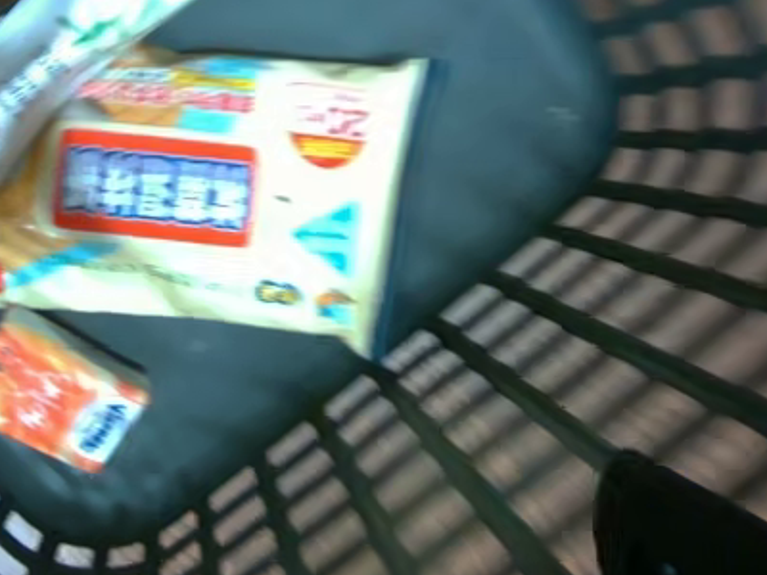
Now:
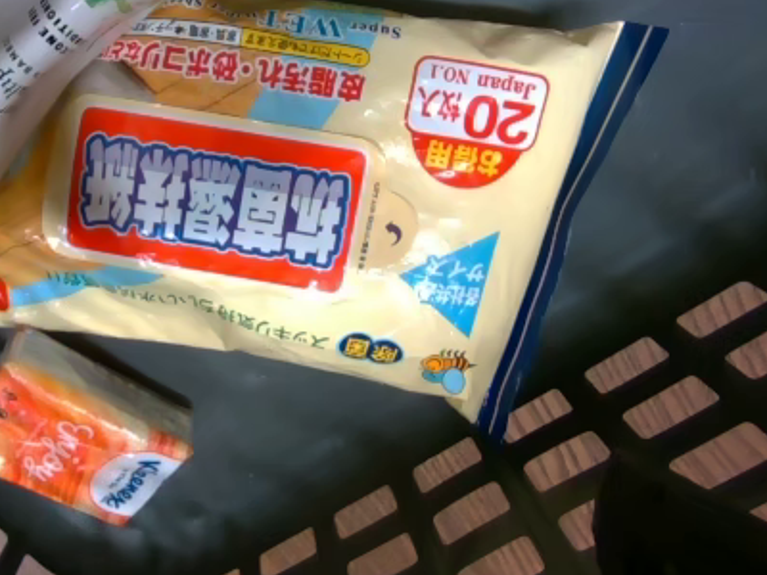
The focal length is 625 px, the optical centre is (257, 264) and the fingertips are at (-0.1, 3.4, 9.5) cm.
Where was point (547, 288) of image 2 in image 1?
[398, 240]
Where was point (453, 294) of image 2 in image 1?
[331, 245]
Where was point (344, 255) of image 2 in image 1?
[251, 220]
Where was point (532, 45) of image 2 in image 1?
[364, 73]
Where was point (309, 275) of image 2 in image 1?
[228, 235]
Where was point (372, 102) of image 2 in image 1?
[260, 114]
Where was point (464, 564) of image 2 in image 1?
[379, 484]
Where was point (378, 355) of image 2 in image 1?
[284, 297]
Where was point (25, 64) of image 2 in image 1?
[32, 83]
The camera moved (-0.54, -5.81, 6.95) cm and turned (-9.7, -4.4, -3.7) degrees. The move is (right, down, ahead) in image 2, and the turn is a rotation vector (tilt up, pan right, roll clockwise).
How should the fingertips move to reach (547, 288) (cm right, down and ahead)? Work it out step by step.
In image 1: (398, 240)
Lens distortion: small
With the camera's turn undone = (398, 240) rotated by (9.7, 4.4, 3.7) degrees = (458, 142)
Disparity in y = 142 - 288 = -146 px
Pixels from centre = 142 - 264 = -122 px
Depth = (focal length * move down - pixels from centre * move ahead) / disparity = (625 * (-5.81) - (-122) * 6.95) / (-146) = (-3631.25 - (-847.9)) / (-146) = -2783.35 / (-146) = 19.1 cm
Right of the camera = (x - centre x) * depth / focal length = (547 - 257) * 19.1 / 625 = 8.9 cm
Down from the camera = (y - centre y) * depth / focal length = (288 - 264) * 19.1 / 625 = 0.7 cm
From the fingertips = (right, down, depth) - fingertips = (8.9, 0.7, 19.1) - (-0.1, 3.4, 9.5) = (9.0, -2.7, 9.6) cm
Between the fingers? no
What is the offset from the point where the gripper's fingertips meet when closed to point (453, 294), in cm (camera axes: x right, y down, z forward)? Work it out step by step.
In image 1: (331, 245)
Lens distortion: small
With the camera's turn undone = (331, 245) rotated by (9.7, 4.4, 3.7) degrees = (387, 143)
Disparity in y = 143 - 294 = -151 px
Pixels from centre = 143 - 264 = -121 px
Depth = (focal length * move down - pixels from centre * move ahead) / disparity = (625 * (-5.81) - (-121) * 6.95) / (-151) = (-3631.25 - (-840.95)) / (-151) = -2790.3 / (-151) = 18.5 cm
Right of the camera = (x - centre x) * depth / focal length = (453 - 257) * 18.5 / 625 = 5.8 cm
Down from the camera = (y - centre y) * depth / focal length = (294 - 264) * 18.5 / 625 = 0.9 cm
From the fingertips = (right, down, depth) - fingertips = (5.8, 0.9, 18.5) - (-0.1, 3.4, 9.5) = (5.9, -2.5, 9.0) cm
Between the fingers? no
